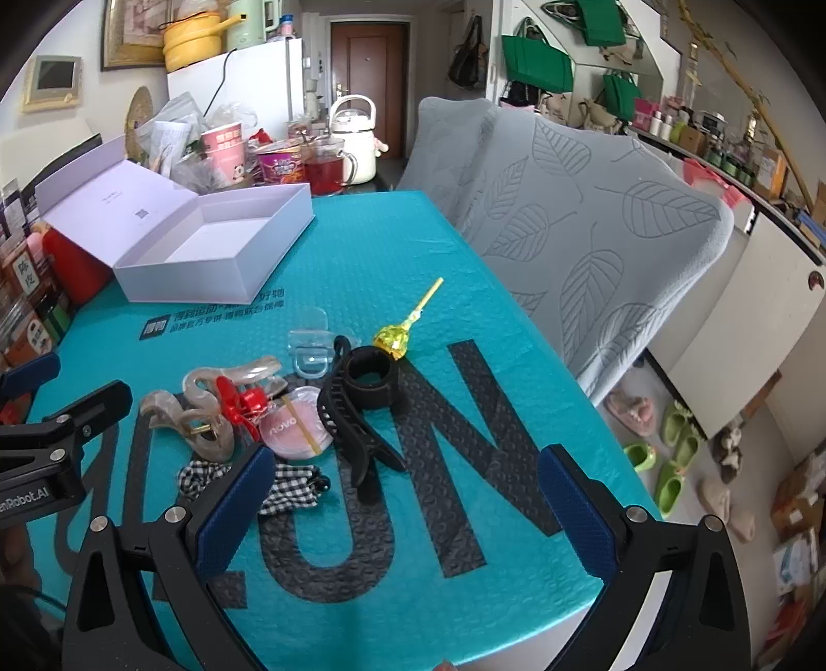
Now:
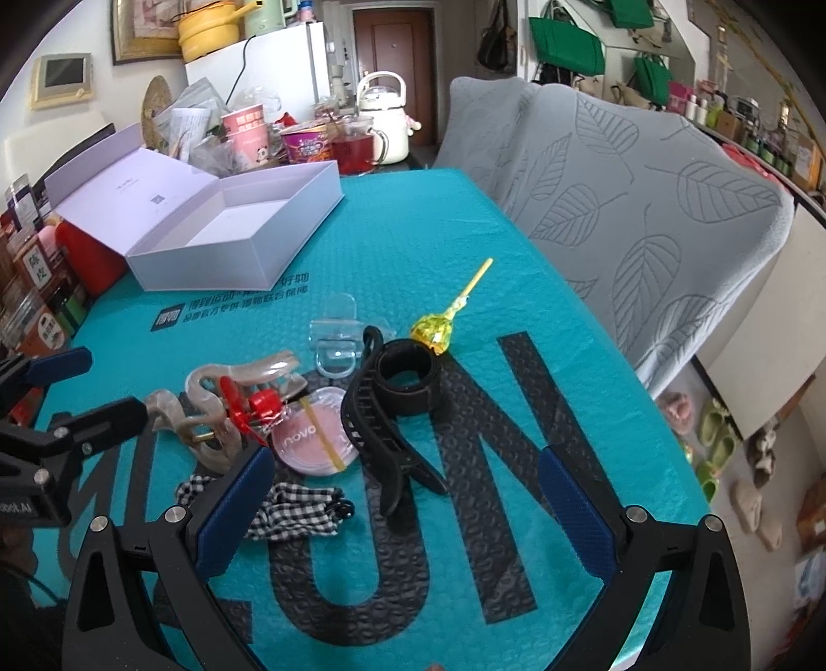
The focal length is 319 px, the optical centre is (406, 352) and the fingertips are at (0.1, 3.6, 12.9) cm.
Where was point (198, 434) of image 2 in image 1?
[195, 427]
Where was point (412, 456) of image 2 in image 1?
[376, 439]
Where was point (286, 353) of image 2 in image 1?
[269, 358]
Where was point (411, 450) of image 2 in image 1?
[375, 435]
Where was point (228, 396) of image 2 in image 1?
[224, 392]
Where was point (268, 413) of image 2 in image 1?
[256, 407]
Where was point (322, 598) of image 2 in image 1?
[305, 562]
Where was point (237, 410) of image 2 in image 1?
[231, 405]
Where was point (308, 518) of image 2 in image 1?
[293, 490]
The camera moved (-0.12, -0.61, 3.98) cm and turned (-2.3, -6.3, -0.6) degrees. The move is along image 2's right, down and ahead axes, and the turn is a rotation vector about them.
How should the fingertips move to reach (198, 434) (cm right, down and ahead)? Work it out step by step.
In image 1: (195, 427)
Lens distortion: too large to triangulate
Depth by eye ≈ 15.4 cm
Right of the camera ≈ -12.2 cm
Down from the camera ≈ 4.8 cm
Offset = (right, down, depth) - fingertips = (-12.2, 4.8, 15.4) - (0.1, 3.6, 12.9) = (-12.3, 1.2, 2.5) cm
Is that point where the fingertips would close? no
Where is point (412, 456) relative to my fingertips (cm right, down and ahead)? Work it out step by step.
In image 1: (376, 439)
Lens distortion: small
Corrected for the turn = (376, 439) rotated by (2.3, 6.3, 0.6) degrees = (410, 425)
Parallax in y = 425 - 456 = -31 px
Pixels from centre = 425 - 352 = 73 px
Depth = (focal length * move down - pixels from centre * move ahead) / parallax = (319 * (-0.61) - 73 * 3.98) / (-31) = (-194.59 - 290.54) / (-31) = -485.13 / (-31) = 15.6 cm
Right of the camera ≈ 0.3 cm
Down from the camera ≈ 5.4 cm
Offset = (right, down, depth) - fingertips = (0.3, 5.4, 15.6) - (0.1, 3.6, 12.9) = (0.2, 1.8, 2.7) cm
Is that point where the fingertips would close? no
